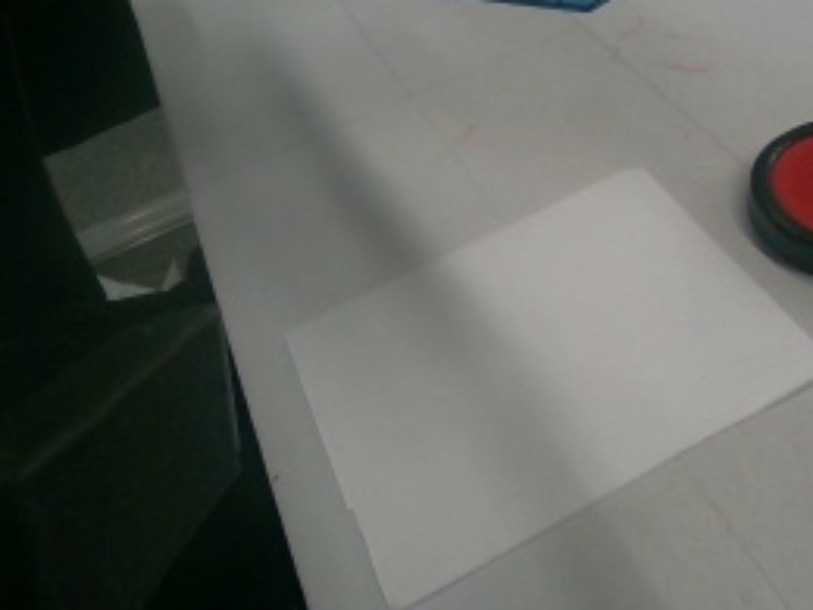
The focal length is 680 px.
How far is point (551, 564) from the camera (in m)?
0.180
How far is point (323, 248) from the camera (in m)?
0.260
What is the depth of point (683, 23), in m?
0.319
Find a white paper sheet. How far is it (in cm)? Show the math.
Position in the image: (517, 376)
Edges: (337, 475), (730, 261)
Apparent size = sqrt((730 - 337)**2 + (475 - 261)**2) = 447 px
True size ~ 14.6 cm
Depth = focal length * true size / apparent size = 680 * 14.6 / 447 = 22.2 cm
